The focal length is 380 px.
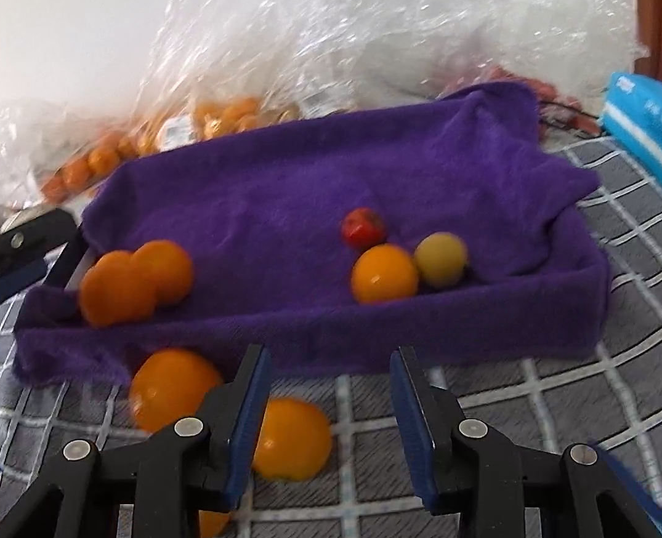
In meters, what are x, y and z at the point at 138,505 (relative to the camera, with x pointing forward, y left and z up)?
(0.052, 0.034, -0.042)

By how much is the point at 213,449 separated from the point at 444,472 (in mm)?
49

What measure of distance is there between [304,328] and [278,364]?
0.085ft

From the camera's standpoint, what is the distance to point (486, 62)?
0.931ft

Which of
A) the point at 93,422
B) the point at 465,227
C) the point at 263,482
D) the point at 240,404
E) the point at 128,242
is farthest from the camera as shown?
the point at 128,242

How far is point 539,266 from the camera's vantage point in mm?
181

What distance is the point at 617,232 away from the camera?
0.195m

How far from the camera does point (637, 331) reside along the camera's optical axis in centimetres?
14.0

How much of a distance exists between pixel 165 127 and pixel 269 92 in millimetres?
135

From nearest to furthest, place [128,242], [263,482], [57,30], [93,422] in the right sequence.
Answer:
[263,482] < [93,422] < [128,242] < [57,30]

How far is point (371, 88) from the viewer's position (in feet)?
1.030

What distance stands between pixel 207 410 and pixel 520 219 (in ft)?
0.637

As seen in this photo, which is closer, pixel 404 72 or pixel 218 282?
pixel 218 282

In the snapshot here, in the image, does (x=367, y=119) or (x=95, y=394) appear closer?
(x=95, y=394)

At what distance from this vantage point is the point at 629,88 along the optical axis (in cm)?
21.1

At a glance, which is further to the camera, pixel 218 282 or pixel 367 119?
pixel 367 119

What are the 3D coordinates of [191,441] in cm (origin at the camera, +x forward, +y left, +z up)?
(7.1, 2.9, -3.7)

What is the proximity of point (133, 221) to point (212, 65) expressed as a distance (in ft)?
0.616

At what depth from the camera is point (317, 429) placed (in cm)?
13.1

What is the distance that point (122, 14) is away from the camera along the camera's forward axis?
0.347 m

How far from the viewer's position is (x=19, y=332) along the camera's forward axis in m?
0.170

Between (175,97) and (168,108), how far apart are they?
1.5 cm

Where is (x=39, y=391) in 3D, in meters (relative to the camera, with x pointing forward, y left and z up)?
(0.182, 0.188, -0.081)
